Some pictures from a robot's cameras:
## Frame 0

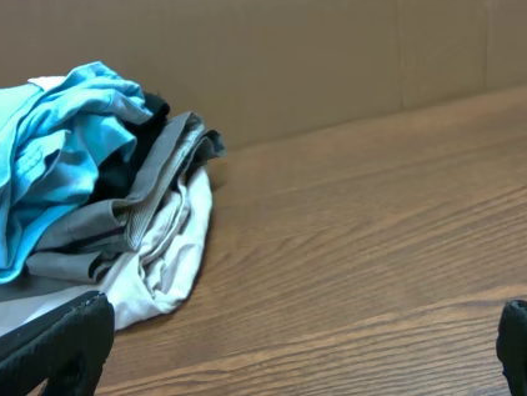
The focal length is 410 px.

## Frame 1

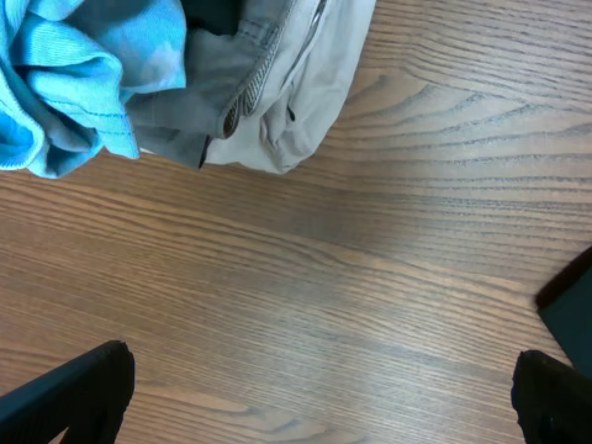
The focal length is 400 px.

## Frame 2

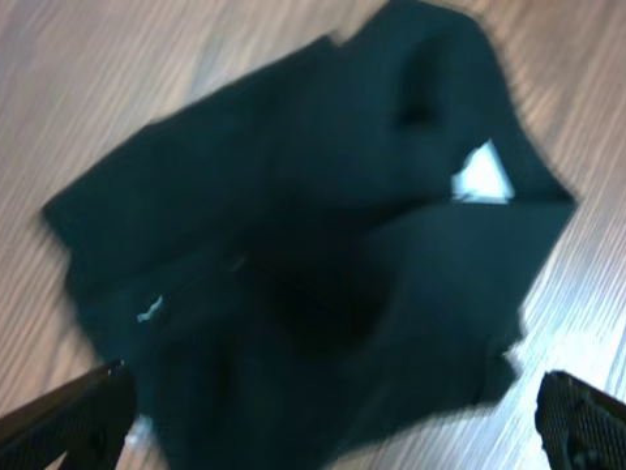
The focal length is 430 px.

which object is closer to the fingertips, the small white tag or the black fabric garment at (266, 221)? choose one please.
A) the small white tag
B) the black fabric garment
B) the black fabric garment
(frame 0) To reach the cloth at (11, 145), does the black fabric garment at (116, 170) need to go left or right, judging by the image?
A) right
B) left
B) left
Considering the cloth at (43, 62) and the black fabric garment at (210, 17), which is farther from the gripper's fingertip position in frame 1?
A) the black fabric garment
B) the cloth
A) the black fabric garment
